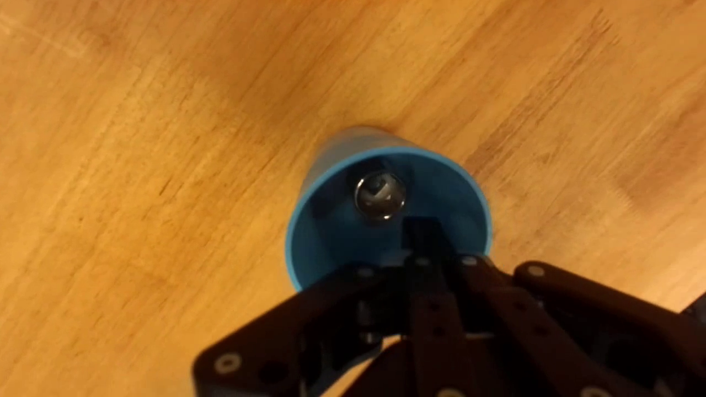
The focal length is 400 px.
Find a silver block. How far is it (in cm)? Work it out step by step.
Pixel: (380, 196)
Endpoints: (354, 196), (405, 196)
Apparent span = 405 - 354 = 51 px
Actual span: about 2.7 cm
Distance from the camera = focal length * actual span / apparent span = 400 * 2.7 / 51 = 21.2 cm
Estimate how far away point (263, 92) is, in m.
0.199
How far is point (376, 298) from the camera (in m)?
0.118
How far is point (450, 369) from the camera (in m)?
0.074
